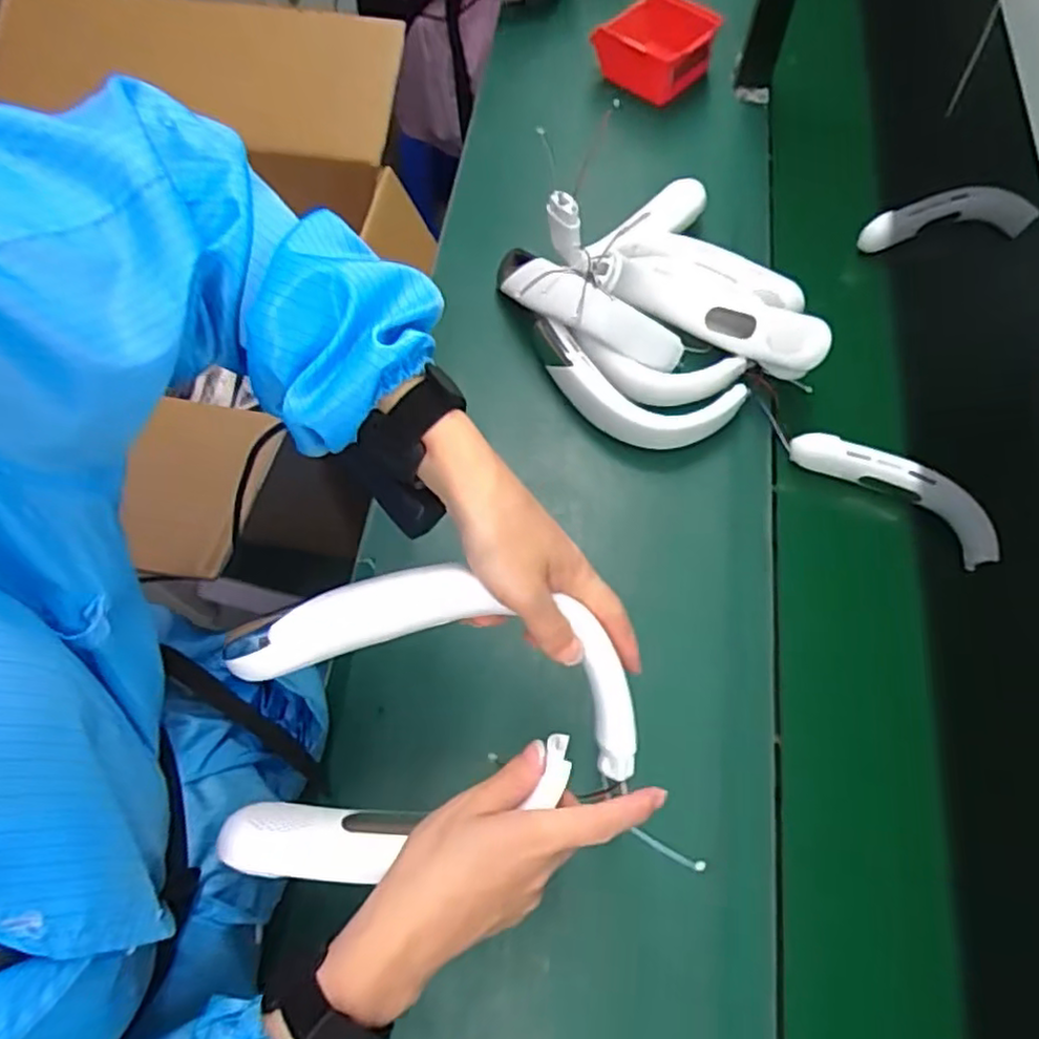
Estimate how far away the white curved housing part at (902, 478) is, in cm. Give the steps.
Endpoints: (800, 435), (1000, 558)
Actual span ≈ 22.3 cm
Apparent span = √((1000 - 800)² + (558 - 435)²) = 235 px
Focal length ≈ 710 px
Distance from the camera = focal length · actual span / apparent span = 710 · 22.3 / 235 = 67.4 cm
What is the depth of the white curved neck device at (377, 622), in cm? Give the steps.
Endpoints: (216, 845), (627, 676)
Actual span ≈ 24.3 cm
Apparent span = √((627 - 216)² + (845 - 676)²) = 444 px
Distance from the camera = focal length · actual span / apparent span = 710 · 24.3 / 444 = 38.9 cm
